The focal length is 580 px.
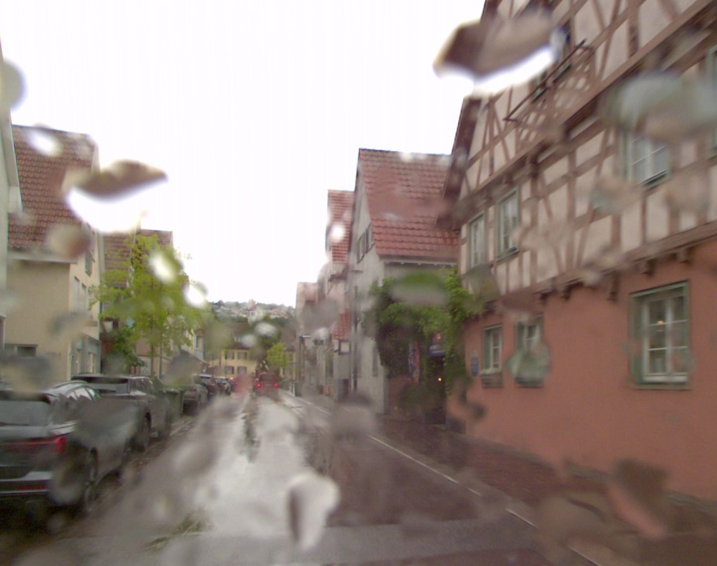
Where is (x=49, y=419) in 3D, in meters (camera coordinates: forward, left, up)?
(5.51, 2.98, -1.32)

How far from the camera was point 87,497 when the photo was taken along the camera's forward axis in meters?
5.30

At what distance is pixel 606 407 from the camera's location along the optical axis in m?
8.25

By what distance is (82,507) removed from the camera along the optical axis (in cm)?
532

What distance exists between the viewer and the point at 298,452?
10.8 metres

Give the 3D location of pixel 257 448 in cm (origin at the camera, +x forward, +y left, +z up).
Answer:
(1180, 211, -345)

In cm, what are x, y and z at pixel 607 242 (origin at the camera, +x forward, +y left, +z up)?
(844, -363, 55)

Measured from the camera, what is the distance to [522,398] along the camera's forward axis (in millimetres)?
10794

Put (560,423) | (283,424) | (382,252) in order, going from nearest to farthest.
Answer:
1. (560,423)
2. (283,424)
3. (382,252)

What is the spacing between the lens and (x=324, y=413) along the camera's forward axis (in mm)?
22601

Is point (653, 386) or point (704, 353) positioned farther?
point (653, 386)

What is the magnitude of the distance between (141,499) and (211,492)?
2.71ft

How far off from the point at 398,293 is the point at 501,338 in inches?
292

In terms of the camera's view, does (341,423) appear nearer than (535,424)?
No

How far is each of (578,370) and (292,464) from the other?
489 cm

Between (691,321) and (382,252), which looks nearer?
(691,321)

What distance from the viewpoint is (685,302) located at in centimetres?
695

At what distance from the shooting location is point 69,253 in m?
21.7

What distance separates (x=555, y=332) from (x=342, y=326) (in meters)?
25.0

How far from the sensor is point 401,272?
21.9 m

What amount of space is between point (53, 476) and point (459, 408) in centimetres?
1033

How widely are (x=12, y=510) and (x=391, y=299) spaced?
14.7 metres

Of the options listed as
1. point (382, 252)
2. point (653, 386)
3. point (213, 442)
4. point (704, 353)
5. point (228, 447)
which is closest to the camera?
point (704, 353)
